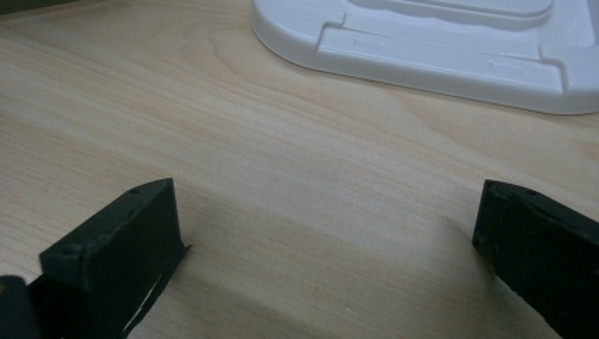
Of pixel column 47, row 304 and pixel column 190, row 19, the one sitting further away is pixel column 190, row 19.
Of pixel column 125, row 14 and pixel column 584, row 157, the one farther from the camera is pixel column 125, row 14.
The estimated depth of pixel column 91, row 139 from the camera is 0.116m.
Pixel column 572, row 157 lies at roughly 0.112m from the camera.
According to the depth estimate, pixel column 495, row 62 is 0.122m from the camera.
